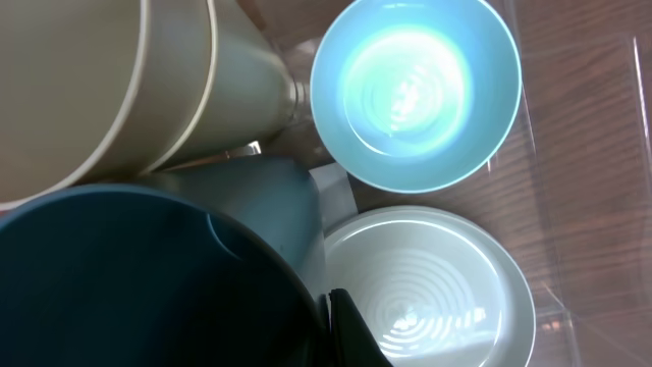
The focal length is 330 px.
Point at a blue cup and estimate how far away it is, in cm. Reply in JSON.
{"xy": [415, 83], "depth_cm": 22.4}
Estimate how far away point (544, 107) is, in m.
0.25
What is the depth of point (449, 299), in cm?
27.2
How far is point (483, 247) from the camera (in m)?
0.25
